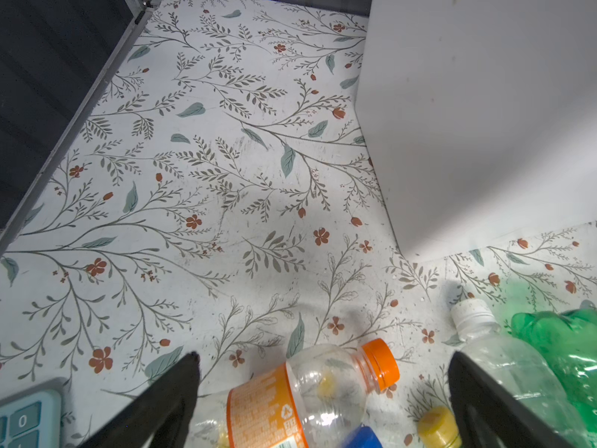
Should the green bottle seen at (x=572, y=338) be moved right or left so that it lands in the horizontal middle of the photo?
left
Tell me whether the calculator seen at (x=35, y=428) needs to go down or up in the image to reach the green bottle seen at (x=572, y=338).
up
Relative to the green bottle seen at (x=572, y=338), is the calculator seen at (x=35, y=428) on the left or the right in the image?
left
